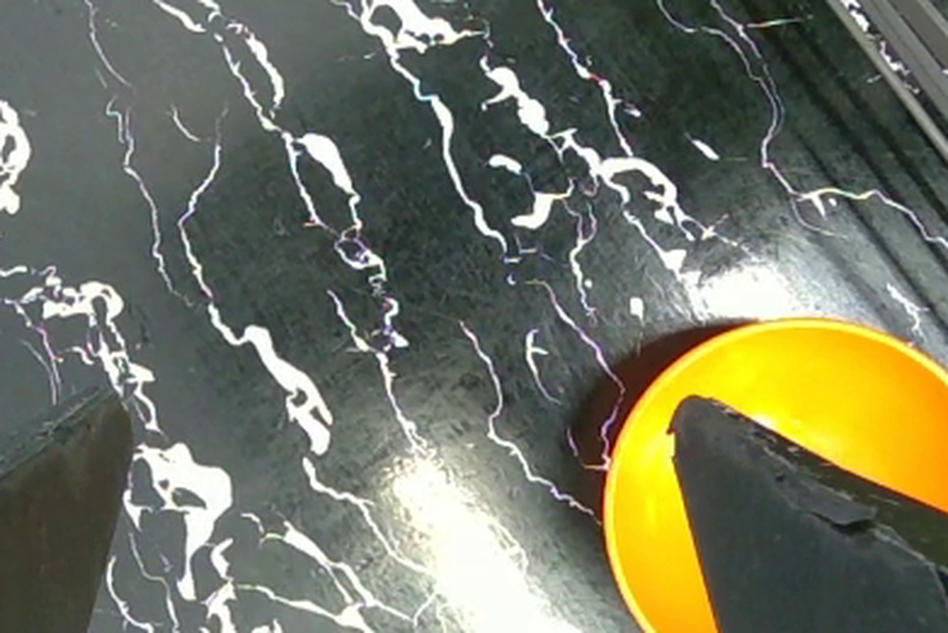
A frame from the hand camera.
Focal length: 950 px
### Would the gripper have to move left or right to meet the orange bowl at (844, 391)?
Right, judging by the image.

### How far is the orange bowl at (844, 391) from me, looking through this camera, in cm?
Around 29.4 centimeters.

